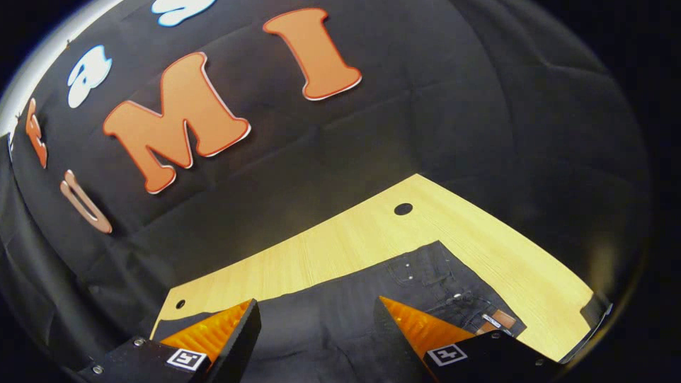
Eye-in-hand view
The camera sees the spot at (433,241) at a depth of 47.2cm.
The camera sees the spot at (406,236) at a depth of 52.4cm.
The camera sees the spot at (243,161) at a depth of 57.2cm.
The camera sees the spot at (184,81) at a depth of 41.1cm.
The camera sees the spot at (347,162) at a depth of 66.4cm.
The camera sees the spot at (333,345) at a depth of 30.1cm.
